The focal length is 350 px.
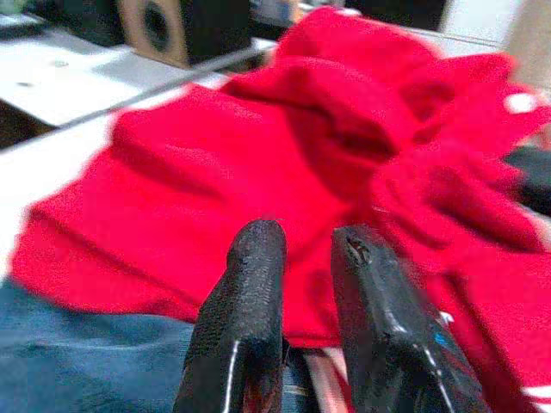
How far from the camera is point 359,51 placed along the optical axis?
0.862 feet

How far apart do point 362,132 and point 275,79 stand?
86 millimetres

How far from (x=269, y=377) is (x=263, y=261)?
0.02m

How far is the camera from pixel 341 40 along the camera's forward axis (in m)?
0.28

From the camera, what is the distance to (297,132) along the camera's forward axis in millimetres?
257

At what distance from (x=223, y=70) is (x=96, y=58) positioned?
32.6cm

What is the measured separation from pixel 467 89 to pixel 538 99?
3.7 cm

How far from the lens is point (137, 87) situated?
762mm

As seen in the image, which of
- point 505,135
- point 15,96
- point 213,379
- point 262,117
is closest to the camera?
point 213,379

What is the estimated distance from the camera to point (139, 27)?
2.825 feet

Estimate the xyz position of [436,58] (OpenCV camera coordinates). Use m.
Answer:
(0.110, -0.103, 0.240)

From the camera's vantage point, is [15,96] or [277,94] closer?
[277,94]

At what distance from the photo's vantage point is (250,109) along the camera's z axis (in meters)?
0.27

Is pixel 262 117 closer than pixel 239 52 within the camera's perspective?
Yes

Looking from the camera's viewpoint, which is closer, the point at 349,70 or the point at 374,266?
the point at 374,266

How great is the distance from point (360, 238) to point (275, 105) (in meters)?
0.21

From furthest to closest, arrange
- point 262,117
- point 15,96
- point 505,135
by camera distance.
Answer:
point 15,96 > point 262,117 > point 505,135

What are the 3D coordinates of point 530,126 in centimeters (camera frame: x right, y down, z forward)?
(13.7, -4.4, 18.8)

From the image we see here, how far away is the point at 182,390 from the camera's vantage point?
55 mm

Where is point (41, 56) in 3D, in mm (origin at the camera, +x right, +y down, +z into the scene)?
(-602, -386, 887)

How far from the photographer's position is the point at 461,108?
0.674ft

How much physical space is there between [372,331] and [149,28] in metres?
0.96

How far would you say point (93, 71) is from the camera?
2.700 ft
